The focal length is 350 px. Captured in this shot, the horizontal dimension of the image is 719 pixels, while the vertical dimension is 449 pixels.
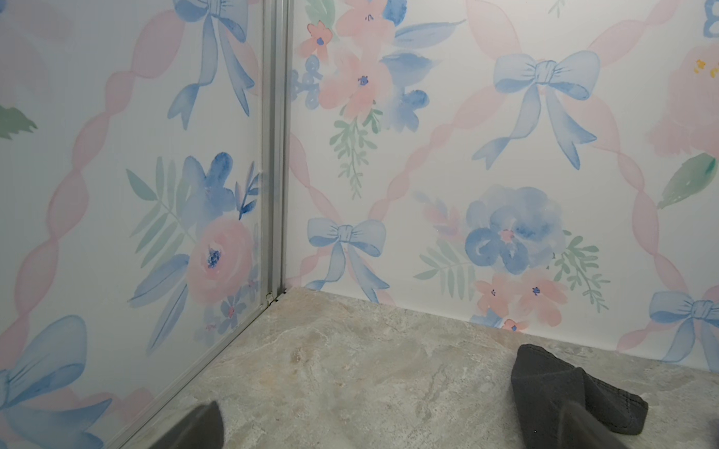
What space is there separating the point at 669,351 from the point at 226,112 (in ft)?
2.437

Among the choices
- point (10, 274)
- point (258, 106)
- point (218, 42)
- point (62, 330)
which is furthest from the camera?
point (258, 106)

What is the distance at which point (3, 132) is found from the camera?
0.832 feet

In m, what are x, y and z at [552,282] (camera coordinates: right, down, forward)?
(0.313, 0.089, 0.535)

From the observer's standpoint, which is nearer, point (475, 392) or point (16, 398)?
point (16, 398)

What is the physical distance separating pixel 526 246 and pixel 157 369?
0.529m

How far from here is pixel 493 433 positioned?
352mm

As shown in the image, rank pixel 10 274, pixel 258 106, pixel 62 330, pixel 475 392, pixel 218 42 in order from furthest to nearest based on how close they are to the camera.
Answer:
1. pixel 258 106
2. pixel 218 42
3. pixel 475 392
4. pixel 62 330
5. pixel 10 274

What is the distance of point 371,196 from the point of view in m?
0.583

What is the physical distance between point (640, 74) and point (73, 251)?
677mm

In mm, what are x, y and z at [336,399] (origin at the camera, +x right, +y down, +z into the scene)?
(-23, 179, 385)

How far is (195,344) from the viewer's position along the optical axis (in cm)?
49.3

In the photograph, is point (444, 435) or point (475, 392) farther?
point (475, 392)

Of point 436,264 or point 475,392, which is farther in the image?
point 436,264

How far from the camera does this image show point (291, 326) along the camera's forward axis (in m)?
0.506

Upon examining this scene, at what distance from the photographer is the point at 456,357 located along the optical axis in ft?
1.517

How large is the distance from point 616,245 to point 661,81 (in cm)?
22.3

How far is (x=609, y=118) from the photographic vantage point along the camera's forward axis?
46.8 cm

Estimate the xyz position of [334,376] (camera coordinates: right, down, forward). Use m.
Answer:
(-0.027, 0.169, 0.416)

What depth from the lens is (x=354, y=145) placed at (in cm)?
57.2

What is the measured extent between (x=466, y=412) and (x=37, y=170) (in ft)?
1.428

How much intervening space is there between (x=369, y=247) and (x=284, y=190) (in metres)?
0.173

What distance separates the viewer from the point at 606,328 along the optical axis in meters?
0.526
